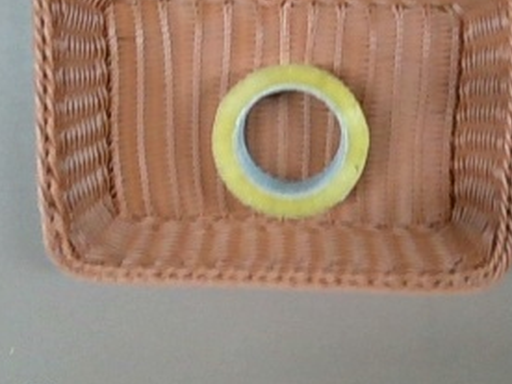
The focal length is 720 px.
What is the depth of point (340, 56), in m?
0.564
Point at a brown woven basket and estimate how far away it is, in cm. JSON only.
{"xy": [153, 25], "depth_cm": 55.7}
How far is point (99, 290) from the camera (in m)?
0.589
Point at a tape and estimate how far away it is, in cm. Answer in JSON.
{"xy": [284, 199], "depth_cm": 54.7}
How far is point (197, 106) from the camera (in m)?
0.568
